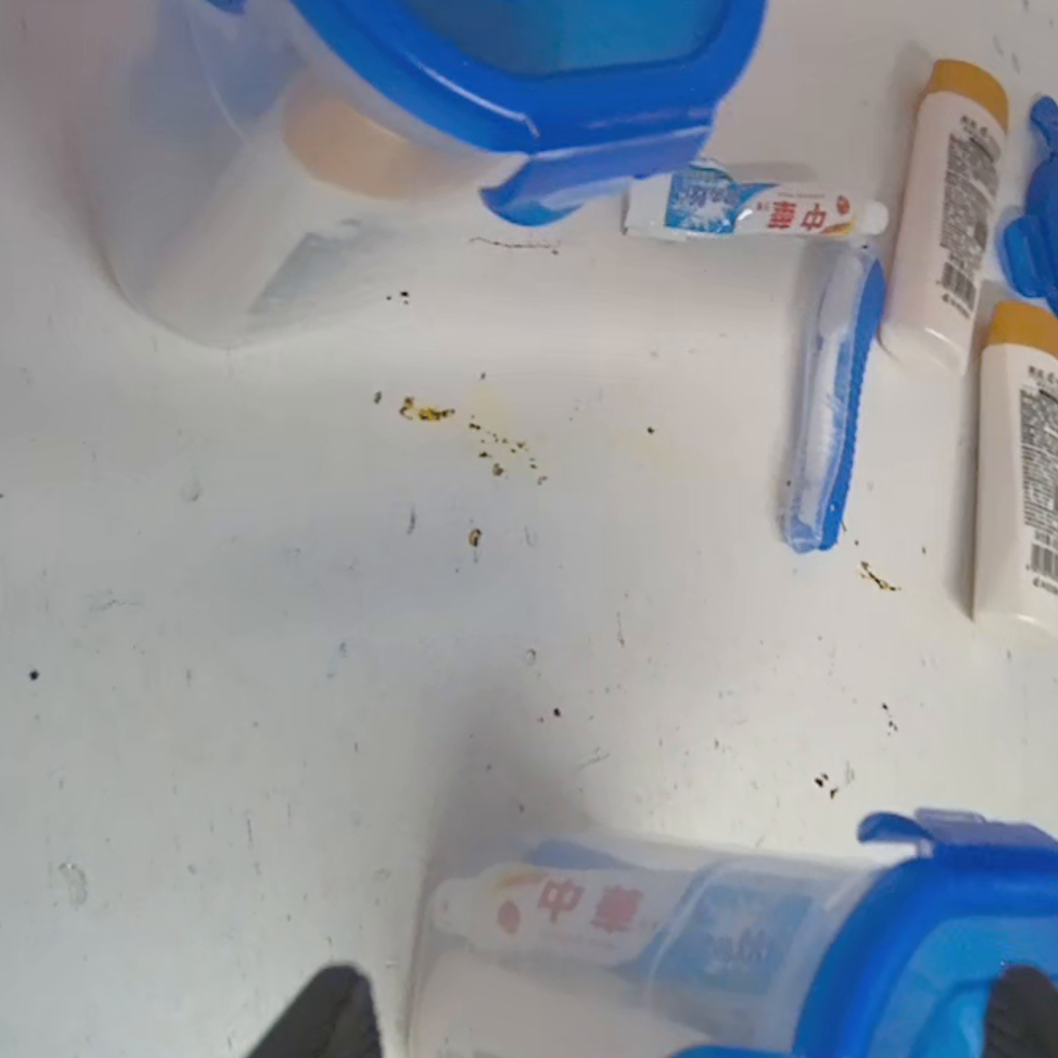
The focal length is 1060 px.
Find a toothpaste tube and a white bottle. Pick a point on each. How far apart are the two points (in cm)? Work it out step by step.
Toothpaste tube: at (682, 205), depth ≈ 33.9 cm
White bottle: at (957, 132), depth ≈ 40.9 cm
Gap across the image ≈ 11.4 cm
Depth gap = 40.9 - 33.9 = 7.0 cm
Distance = √(gap across the image² + depth gap²) = √(11.4² + 7.0²) = 13.4 cm
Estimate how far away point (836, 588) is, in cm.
35.9
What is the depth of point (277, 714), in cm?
24.5
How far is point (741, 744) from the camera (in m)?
0.32
